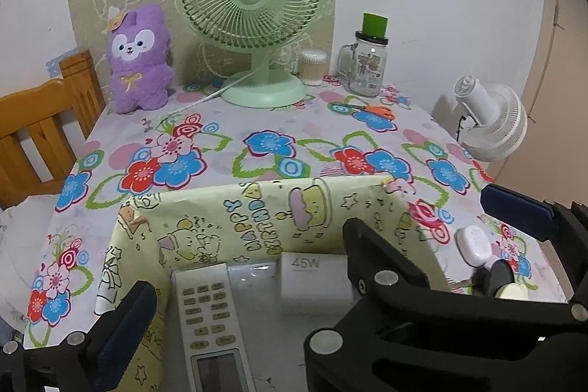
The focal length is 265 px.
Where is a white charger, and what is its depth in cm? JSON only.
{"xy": [310, 284], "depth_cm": 19.0}
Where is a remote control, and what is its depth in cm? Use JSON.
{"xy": [214, 335], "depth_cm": 17.2}
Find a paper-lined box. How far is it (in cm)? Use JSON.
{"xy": [254, 211], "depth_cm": 18.2}
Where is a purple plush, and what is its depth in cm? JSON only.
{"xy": [141, 60], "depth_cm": 39.6}
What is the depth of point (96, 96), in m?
0.463
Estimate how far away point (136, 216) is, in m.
0.166
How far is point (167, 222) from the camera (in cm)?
18.0
